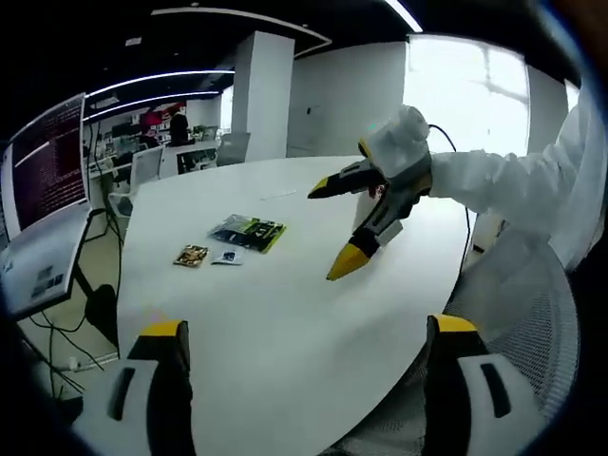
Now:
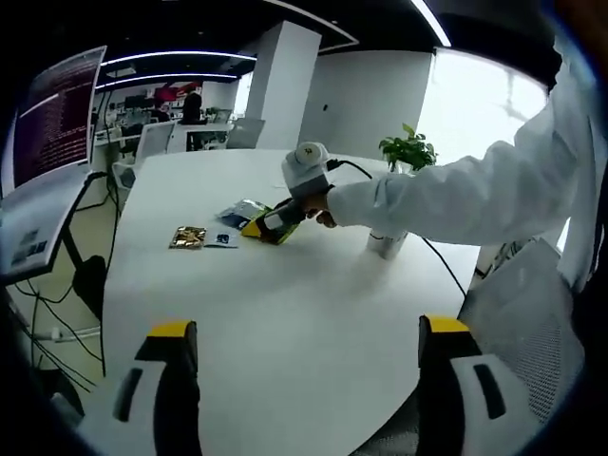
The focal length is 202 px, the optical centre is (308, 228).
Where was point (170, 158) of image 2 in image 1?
[164, 182]
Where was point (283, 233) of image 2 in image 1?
[269, 241]
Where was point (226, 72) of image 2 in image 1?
[207, 89]
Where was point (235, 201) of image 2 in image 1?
[224, 218]
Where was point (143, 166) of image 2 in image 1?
[139, 193]
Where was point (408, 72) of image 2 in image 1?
[384, 63]
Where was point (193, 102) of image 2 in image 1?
[179, 123]
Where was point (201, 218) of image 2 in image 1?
[197, 237]
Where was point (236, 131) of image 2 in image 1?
[224, 147]
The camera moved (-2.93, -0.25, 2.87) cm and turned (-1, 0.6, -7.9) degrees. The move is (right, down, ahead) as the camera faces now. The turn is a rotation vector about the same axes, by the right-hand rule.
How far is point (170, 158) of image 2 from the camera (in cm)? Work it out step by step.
Same point in image 1: (164, 182)
Lens distortion: too large to triangulate
Depth ≈ 71.6 cm
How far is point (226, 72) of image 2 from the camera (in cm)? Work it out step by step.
Same point in image 1: (207, 89)
Lens distortion: too large to triangulate
Depth ≈ 380.2 cm
